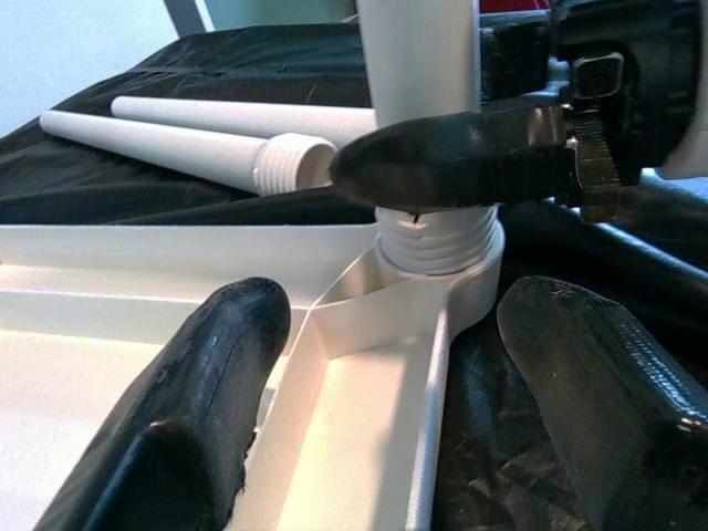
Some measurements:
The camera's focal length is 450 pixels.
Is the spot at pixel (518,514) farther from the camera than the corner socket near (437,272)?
No
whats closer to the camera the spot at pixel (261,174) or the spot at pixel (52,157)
The spot at pixel (261,174)
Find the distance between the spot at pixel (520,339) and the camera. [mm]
Around 97 millimetres
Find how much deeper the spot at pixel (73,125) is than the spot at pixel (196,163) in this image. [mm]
Around 133 millimetres
